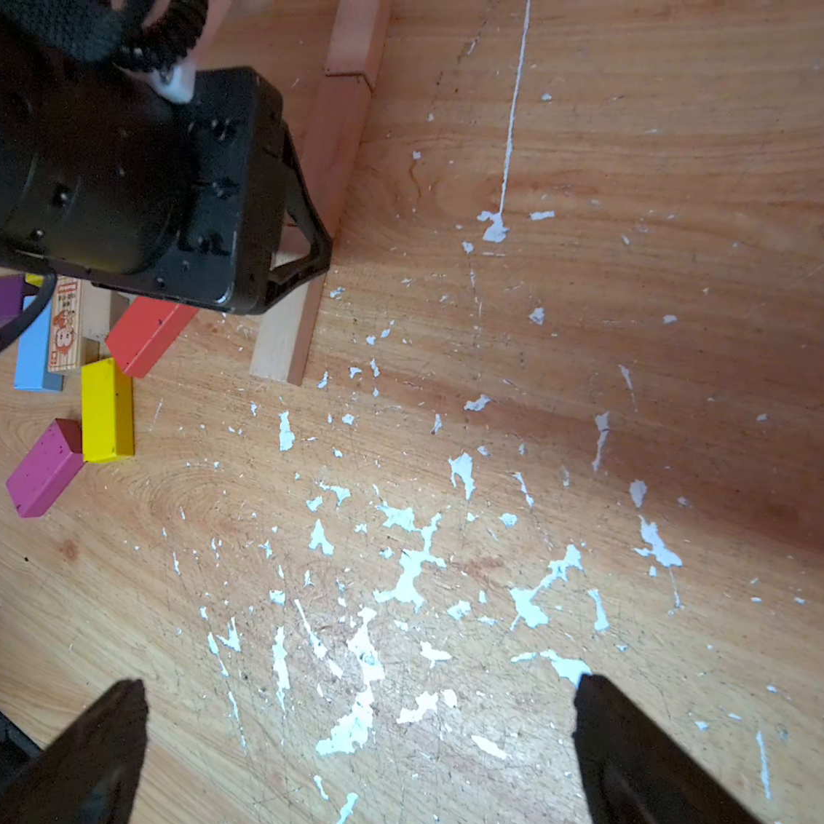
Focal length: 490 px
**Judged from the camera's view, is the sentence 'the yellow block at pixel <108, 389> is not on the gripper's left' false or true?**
false

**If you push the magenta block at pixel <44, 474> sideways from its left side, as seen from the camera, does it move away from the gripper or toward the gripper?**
toward the gripper

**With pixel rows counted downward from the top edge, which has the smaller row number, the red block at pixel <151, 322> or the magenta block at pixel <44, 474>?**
the red block

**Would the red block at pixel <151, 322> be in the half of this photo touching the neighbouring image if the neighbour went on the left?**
yes

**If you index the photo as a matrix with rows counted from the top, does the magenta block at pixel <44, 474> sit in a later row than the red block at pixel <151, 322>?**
yes

